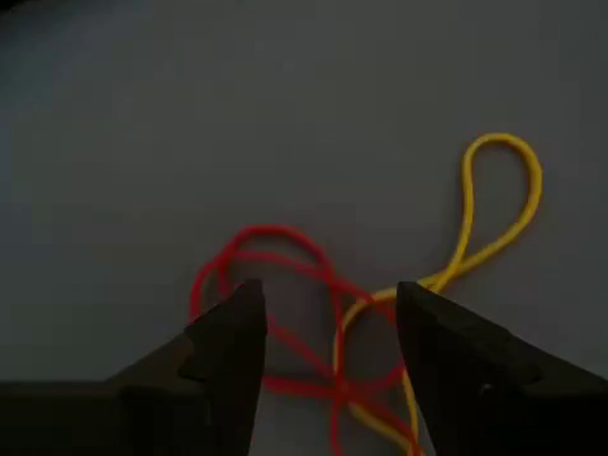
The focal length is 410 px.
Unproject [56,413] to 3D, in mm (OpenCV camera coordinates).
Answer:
(-21, 16, 35)

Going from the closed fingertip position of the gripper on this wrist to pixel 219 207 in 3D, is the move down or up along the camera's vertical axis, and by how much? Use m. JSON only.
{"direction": "up", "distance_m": 0.026}

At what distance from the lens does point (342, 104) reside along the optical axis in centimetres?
12.7

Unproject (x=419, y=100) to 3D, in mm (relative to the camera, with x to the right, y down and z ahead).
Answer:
(36, -39, 127)

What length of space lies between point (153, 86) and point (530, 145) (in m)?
0.118

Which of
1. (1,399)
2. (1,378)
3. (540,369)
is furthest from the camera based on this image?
(1,378)

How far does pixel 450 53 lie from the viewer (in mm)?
128

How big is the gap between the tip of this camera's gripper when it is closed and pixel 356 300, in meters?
0.014

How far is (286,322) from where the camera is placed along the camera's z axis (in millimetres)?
121

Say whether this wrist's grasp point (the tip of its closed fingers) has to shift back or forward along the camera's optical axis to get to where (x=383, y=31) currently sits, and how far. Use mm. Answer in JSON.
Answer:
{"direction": "forward", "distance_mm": 20}

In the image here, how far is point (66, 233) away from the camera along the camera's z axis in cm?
12.3

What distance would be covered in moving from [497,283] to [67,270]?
12.9 centimetres

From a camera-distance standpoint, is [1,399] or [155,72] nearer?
[1,399]

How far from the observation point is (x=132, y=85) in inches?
5.02

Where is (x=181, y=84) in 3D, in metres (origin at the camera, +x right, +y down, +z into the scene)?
(-0.038, -0.045, 0.127)

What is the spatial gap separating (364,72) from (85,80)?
0.287 feet

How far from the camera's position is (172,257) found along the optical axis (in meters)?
0.123

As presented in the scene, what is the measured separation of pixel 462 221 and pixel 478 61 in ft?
0.166

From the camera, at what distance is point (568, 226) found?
12.4cm

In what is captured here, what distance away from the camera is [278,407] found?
119 mm

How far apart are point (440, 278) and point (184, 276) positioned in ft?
0.249

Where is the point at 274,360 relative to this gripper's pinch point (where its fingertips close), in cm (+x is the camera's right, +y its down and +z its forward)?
(-1.7, 1.9, 1.1)

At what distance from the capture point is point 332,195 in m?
0.125

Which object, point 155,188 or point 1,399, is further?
point 155,188

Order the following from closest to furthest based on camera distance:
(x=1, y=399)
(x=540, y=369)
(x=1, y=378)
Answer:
1. (x=1, y=399)
2. (x=540, y=369)
3. (x=1, y=378)

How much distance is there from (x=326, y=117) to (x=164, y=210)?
0.188 feet

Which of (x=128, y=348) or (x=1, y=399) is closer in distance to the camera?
(x=1, y=399)
